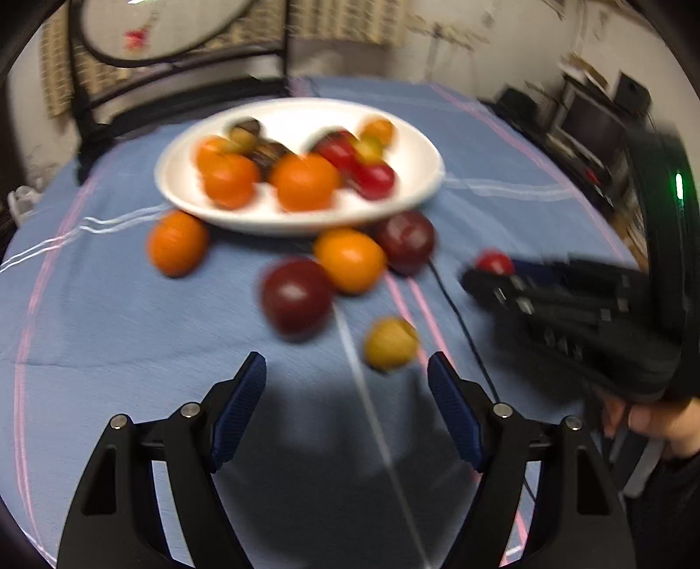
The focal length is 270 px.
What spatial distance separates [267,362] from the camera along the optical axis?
5.18 inches

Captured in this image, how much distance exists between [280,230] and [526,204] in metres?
0.273

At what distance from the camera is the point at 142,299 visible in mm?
141

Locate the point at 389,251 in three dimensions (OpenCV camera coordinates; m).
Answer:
(0.024, -0.020, 0.150)

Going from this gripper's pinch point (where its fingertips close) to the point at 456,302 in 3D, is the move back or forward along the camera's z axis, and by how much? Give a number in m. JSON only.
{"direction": "forward", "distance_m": 0.034}

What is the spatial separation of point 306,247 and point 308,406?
0.102 meters

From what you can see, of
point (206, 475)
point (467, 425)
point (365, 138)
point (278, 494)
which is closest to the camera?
point (206, 475)

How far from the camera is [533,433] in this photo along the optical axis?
0.200 ft

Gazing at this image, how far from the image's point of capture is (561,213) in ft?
0.821

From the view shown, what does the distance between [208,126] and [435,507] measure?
37.4 cm

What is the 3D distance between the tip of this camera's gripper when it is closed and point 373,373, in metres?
0.018

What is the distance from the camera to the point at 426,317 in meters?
0.157

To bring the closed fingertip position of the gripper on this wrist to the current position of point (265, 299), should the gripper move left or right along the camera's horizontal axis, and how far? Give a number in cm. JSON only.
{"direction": "left", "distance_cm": 3.6}

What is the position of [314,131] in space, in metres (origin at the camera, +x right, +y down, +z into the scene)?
(-0.037, -0.182, 0.276)

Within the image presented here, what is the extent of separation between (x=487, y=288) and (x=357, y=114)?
0.858 feet

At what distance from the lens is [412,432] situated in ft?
0.383

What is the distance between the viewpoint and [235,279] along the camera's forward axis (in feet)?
0.519

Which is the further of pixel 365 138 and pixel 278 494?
pixel 365 138

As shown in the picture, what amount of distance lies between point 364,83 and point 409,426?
638 mm

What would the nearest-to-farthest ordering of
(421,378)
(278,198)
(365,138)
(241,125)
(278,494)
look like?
(278,494)
(421,378)
(278,198)
(365,138)
(241,125)

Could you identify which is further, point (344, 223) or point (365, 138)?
point (365, 138)

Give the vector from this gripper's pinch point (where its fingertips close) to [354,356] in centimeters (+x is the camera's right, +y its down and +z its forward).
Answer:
(0.5, 0.1, 0.8)

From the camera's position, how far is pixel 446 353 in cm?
14.4

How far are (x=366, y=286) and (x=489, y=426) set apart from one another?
0.319 feet

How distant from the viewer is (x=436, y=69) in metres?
0.842

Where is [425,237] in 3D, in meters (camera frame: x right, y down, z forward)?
(0.046, -0.029, 0.150)
